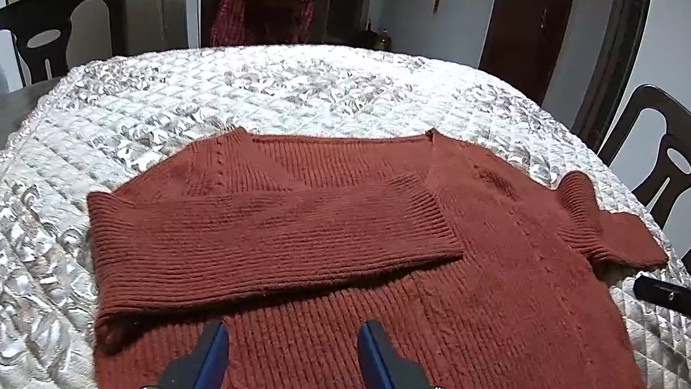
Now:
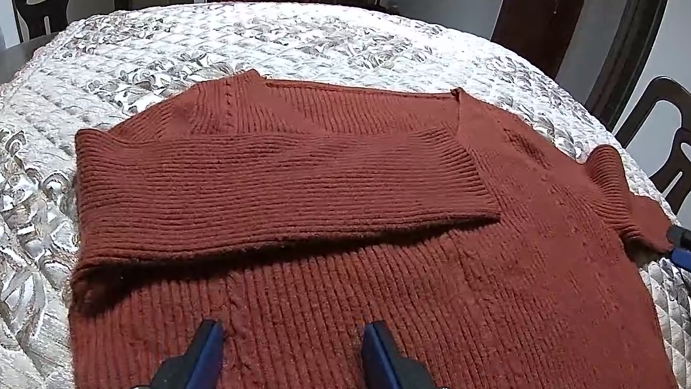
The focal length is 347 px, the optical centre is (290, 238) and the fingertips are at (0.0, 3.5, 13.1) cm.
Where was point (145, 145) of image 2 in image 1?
[148, 206]
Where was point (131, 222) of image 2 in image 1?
[140, 277]
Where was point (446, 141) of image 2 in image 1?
[414, 187]
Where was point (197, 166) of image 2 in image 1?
[193, 226]
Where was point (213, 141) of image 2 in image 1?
[207, 202]
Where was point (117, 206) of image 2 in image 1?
[128, 262]
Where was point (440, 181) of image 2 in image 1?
[405, 227]
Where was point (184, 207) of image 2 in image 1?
[184, 263]
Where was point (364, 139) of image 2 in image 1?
[339, 191]
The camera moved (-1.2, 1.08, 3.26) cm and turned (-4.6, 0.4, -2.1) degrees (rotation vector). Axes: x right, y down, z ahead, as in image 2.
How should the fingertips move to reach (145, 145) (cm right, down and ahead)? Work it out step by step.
In image 1: (148, 206)
Lens distortion: too large to triangulate
Depth ≈ 17.8 cm
Right of the camera ≈ -8.1 cm
Down from the camera ≈ -5.2 cm
From the fingertips = (right, down, depth) − fingertips = (-8.1, -5.2, 17.8) − (0.0, 3.5, 13.1) = (-8.1, -8.7, 4.7) cm
Between the fingers? no
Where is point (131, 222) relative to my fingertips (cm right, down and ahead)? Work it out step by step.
In image 1: (140, 277)
Lens distortion: too large to triangulate
Depth ≈ 13.7 cm
Right of the camera ≈ -6.8 cm
Down from the camera ≈ -0.7 cm
From the fingertips = (right, down, depth) − fingertips = (-6.8, -0.7, 13.7) − (0.0, 3.5, 13.1) = (-6.8, -4.2, 0.6) cm
Between the fingers? no
